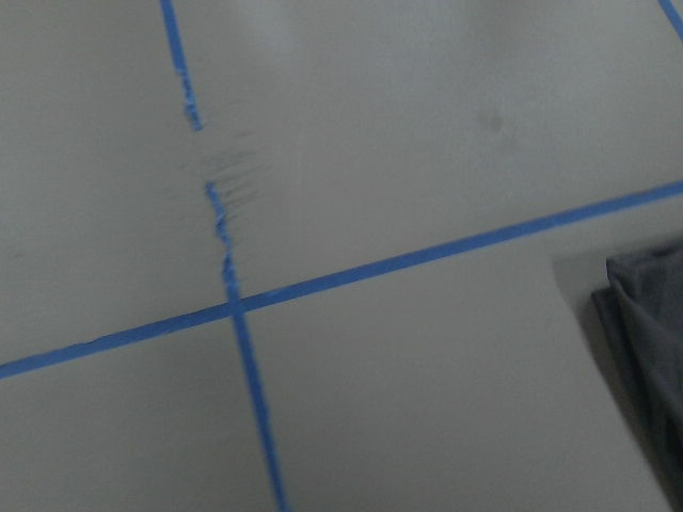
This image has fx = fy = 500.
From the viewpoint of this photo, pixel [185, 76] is 16 inches away.
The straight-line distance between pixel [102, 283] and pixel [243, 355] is 5 inches.
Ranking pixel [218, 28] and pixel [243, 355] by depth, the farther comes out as pixel [218, 28].
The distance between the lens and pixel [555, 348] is 13 inches.
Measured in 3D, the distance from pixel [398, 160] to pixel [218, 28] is 8 inches.
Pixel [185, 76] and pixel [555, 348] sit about 14 inches from each other.
